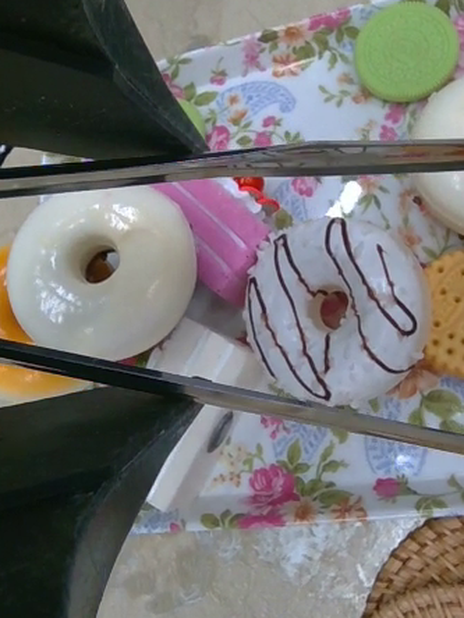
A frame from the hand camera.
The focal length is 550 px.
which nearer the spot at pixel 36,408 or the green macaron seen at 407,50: spot at pixel 36,408
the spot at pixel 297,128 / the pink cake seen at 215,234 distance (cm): 7.1
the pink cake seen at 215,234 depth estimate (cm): 21.5
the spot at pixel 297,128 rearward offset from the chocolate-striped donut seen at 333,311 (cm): 5.1
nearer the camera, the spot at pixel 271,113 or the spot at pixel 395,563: spot at pixel 395,563
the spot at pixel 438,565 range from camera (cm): 18.7
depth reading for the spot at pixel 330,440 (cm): 21.1
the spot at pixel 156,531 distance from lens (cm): 21.3
